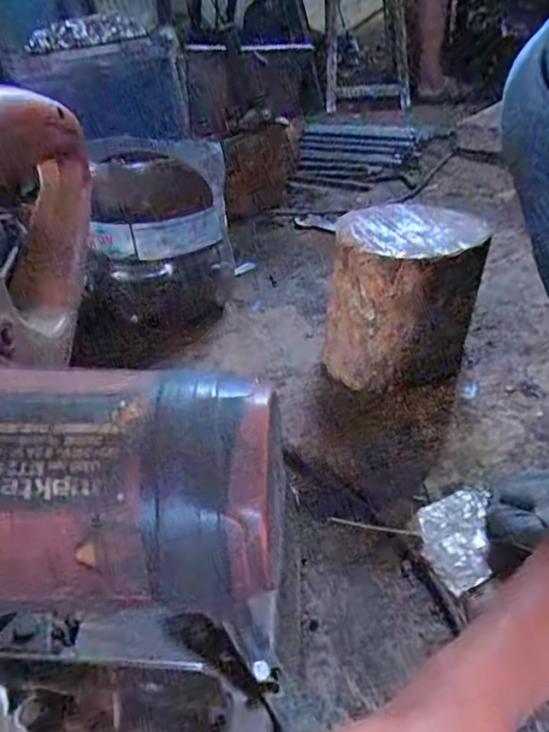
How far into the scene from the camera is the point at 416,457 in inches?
25.50

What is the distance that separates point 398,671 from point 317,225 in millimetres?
987

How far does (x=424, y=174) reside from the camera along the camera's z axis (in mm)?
1484

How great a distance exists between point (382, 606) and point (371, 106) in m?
1.944

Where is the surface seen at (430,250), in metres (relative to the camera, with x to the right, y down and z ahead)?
(0.182, -0.134, 0.647)

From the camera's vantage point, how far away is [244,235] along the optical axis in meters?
1.156

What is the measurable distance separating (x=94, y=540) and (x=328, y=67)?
223.9cm

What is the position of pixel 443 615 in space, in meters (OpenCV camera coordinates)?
(0.148, 0.219, 0.486)

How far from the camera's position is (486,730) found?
0.242m

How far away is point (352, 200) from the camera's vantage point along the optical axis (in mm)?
1351

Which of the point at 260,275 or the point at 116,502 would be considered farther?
the point at 260,275

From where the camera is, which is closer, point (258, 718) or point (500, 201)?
point (258, 718)

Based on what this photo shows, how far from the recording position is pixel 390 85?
215.4 centimetres

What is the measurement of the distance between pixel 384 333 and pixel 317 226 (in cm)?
63.4

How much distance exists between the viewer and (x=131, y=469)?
21.0 cm

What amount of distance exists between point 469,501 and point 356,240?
332 mm

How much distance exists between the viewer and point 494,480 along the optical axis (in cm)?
60.1

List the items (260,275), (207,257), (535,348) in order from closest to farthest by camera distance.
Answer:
(535,348) → (207,257) → (260,275)

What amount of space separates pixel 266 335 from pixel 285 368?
0.095 meters

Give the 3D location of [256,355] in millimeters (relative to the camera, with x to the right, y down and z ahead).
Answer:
(-28, -16, 844)

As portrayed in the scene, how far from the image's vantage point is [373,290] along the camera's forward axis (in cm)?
66.7

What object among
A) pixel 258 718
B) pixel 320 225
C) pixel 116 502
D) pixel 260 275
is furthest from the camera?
pixel 320 225

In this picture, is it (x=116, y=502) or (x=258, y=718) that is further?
(x=258, y=718)
